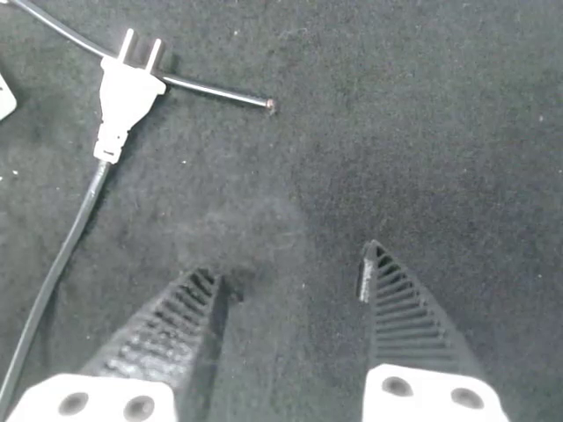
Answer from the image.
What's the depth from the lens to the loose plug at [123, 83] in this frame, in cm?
16.1
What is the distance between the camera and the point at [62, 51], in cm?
17.6
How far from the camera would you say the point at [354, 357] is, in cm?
15.4
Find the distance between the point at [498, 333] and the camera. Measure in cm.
14.7
